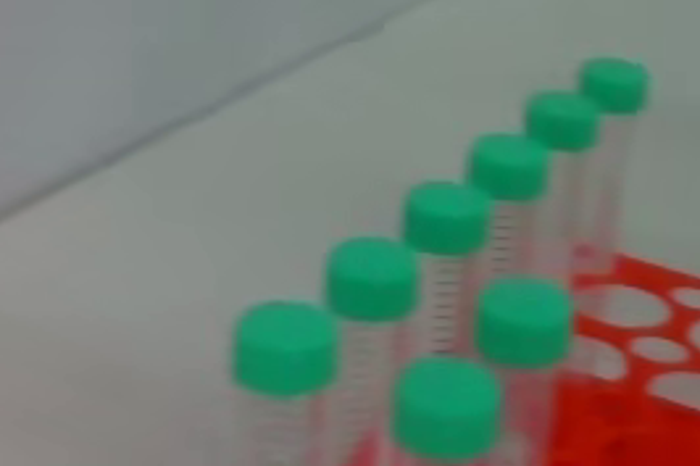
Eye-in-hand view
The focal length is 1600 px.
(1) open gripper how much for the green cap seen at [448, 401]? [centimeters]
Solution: ~1.9 cm
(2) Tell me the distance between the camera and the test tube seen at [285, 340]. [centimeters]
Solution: ~31.1 cm
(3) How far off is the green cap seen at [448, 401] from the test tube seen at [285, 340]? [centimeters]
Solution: ~3.7 cm
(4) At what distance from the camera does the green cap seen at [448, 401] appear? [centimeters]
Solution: ~29.5 cm
